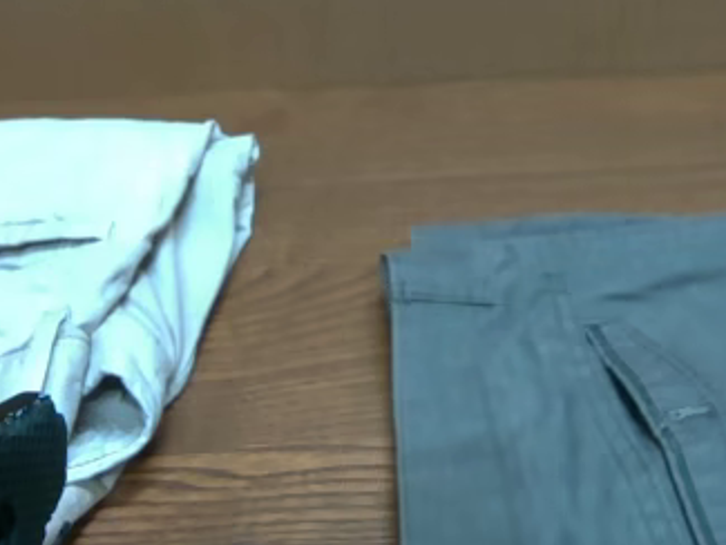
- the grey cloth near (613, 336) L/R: right
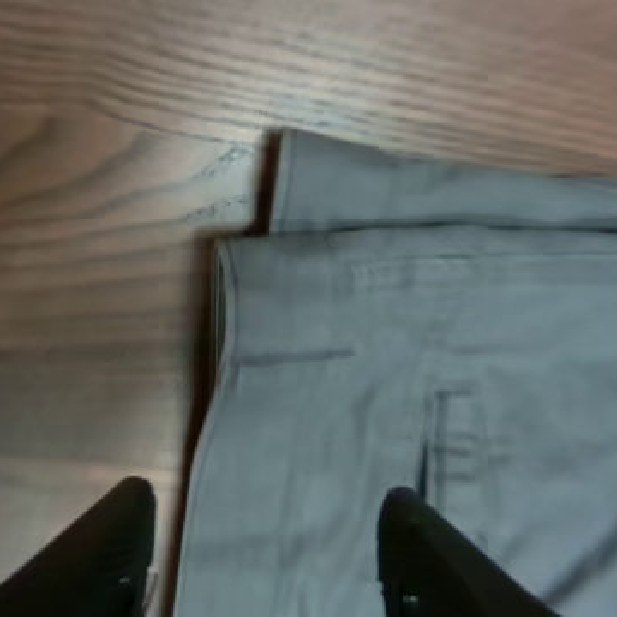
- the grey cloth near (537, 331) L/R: right
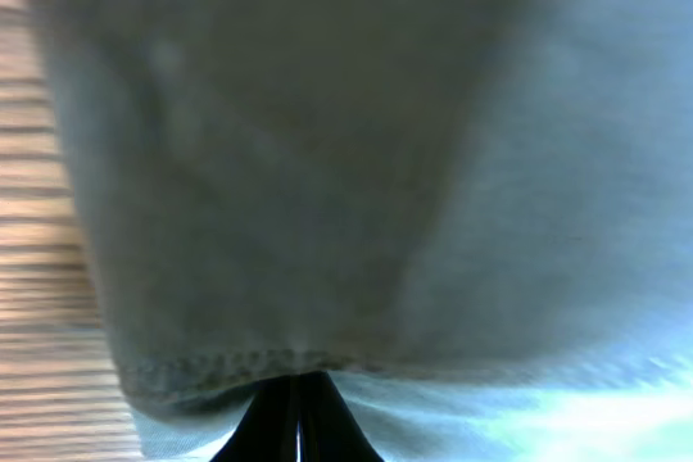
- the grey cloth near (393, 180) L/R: right
